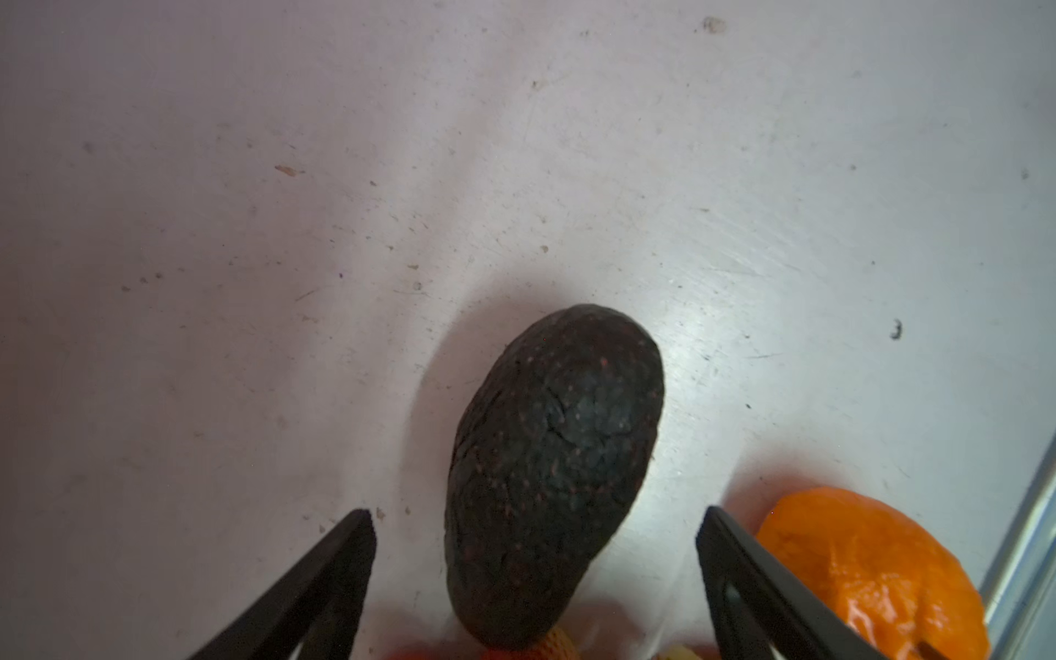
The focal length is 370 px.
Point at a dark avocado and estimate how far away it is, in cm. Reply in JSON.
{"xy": [555, 438], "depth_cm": 8.4}
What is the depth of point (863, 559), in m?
0.105
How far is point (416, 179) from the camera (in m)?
0.124
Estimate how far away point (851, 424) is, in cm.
13.6
